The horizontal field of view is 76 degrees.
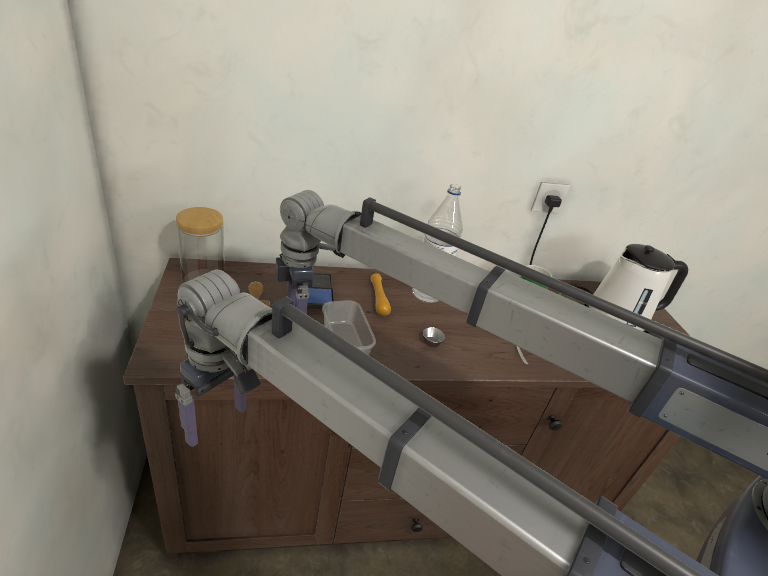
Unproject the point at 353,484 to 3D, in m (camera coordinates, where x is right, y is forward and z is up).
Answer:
(-0.079, 1.273, -0.511)

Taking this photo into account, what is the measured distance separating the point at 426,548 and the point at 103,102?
1.505 m

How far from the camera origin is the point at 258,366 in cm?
56.2

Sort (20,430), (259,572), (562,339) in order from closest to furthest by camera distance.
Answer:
(562,339), (20,430), (259,572)

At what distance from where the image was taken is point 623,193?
134.1 centimetres

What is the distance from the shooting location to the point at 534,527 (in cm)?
40.3

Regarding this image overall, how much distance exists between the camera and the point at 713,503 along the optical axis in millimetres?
1862

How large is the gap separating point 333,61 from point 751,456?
3.234 feet

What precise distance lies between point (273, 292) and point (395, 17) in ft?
2.210

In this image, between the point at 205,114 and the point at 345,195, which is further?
the point at 345,195

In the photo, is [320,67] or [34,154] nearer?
[34,154]

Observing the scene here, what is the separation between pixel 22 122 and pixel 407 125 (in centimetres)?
73.9

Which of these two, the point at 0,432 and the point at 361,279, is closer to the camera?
the point at 0,432

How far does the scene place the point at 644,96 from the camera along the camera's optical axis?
1.183 meters

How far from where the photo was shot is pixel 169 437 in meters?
1.067

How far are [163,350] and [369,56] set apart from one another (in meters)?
0.752

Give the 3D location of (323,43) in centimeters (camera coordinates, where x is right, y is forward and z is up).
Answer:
(-12.6, 101.9, 50.9)

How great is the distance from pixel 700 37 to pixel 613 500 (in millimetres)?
1304

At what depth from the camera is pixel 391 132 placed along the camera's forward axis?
1.151 meters

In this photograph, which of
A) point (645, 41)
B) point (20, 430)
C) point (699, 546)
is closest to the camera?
point (20, 430)

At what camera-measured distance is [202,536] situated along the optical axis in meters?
1.336

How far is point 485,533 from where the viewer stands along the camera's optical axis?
0.423 metres

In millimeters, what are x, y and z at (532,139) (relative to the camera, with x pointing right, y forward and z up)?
(367, 1210, 367)
